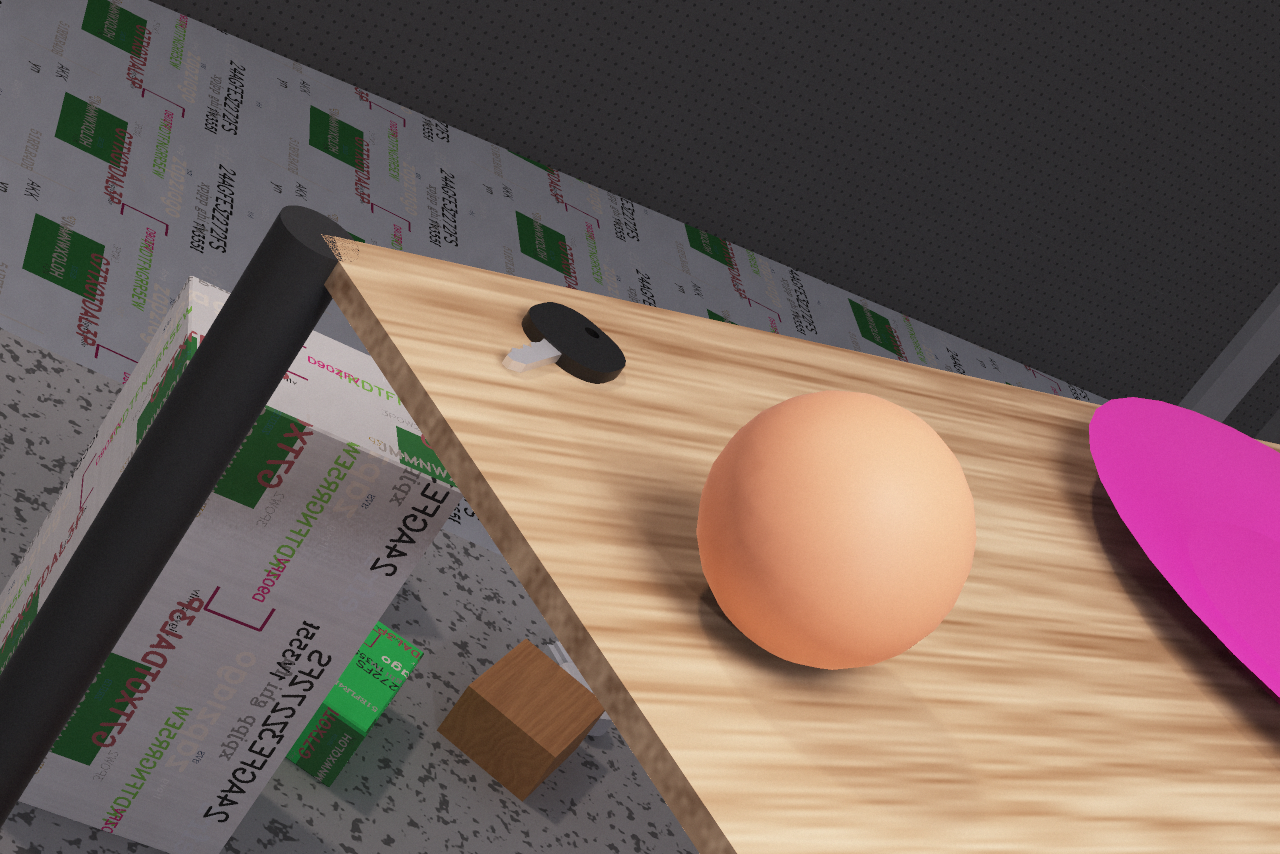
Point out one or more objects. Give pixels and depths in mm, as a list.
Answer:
- block (522, 719): 958 mm

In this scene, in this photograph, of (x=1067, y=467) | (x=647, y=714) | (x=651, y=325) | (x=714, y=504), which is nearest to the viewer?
(x=647, y=714)

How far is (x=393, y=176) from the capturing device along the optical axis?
12.122ft

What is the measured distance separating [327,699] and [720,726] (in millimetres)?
448

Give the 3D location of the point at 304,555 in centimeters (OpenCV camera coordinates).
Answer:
(-10.6, 4.1, 75.7)

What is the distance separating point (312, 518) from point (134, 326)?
2202 mm

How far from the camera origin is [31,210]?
9.743 ft

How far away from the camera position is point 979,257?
177.99 inches

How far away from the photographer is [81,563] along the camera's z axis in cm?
56.5

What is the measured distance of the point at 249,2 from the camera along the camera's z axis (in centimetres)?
375.2

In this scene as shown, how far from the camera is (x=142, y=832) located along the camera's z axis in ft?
2.654

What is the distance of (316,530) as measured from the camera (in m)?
0.752

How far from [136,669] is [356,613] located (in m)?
0.073

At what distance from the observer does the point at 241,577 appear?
0.758 metres

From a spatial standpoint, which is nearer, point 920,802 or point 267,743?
point 920,802

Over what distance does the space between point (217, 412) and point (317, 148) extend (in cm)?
312.7

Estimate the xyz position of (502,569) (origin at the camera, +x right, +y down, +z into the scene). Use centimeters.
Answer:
(-6.3, 6.5, 109.9)
